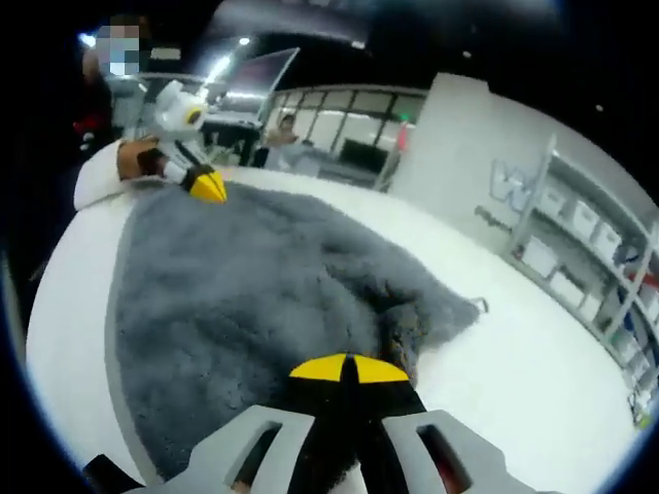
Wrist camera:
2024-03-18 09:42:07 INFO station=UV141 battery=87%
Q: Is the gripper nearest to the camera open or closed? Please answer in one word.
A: Closed
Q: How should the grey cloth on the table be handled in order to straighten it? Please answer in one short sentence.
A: It should be grasped by its edges or corners and gently pulled flat.
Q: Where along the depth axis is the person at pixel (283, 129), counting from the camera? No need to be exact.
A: 2.6 m
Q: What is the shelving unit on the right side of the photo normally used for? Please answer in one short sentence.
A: It is normally used for storing and organising items.
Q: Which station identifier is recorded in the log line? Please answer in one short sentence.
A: The recorded station identifier is UV141.
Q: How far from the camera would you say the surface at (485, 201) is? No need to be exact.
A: 2.1 m
